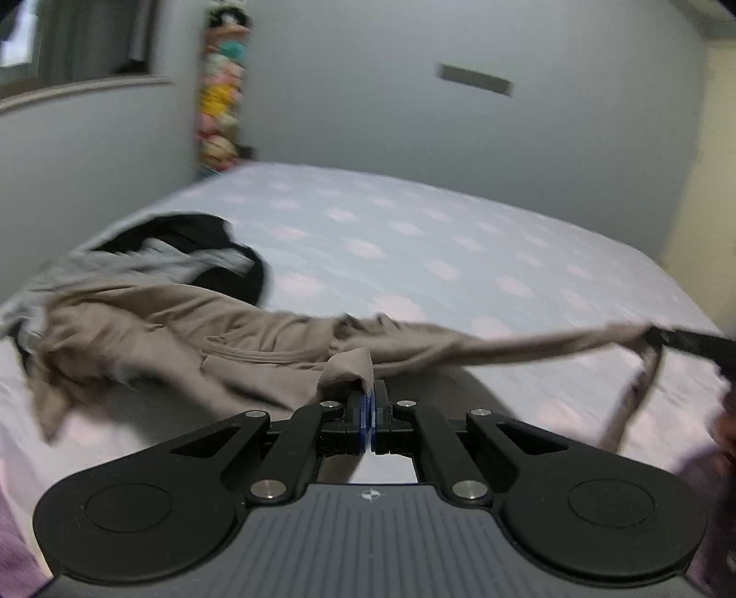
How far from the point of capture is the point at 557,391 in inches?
14.54

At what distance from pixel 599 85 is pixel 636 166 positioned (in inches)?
21.30

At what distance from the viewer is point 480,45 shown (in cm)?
137.2

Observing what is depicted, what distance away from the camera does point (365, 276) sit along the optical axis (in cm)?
53.6

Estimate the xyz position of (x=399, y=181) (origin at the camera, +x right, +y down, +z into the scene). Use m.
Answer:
(0.102, -0.434, 1.139)

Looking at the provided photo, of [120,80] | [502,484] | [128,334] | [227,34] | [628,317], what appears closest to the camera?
[502,484]

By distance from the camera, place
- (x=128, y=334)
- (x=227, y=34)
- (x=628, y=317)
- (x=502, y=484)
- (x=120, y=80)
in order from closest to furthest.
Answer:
(x=502, y=484) < (x=128, y=334) < (x=628, y=317) < (x=120, y=80) < (x=227, y=34)

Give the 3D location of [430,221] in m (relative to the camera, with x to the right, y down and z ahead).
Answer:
(0.148, -0.206, 0.811)

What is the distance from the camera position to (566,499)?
0.050 m

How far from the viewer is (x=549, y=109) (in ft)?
4.814

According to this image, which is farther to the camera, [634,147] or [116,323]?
[634,147]

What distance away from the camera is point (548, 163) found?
1.617 metres

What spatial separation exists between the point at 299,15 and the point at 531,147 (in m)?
1.553

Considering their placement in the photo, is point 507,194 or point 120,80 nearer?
point 120,80

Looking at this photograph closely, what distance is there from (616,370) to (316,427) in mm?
516

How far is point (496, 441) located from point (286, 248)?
21.85 inches

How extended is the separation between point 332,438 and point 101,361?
26.2 centimetres

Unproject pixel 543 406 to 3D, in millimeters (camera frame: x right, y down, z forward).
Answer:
(202, 118, 346)

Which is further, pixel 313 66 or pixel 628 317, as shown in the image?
pixel 313 66

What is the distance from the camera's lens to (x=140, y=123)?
4.103ft

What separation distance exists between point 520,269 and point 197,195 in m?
0.806

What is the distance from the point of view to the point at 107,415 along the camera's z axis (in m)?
0.249

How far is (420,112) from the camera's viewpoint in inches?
64.42
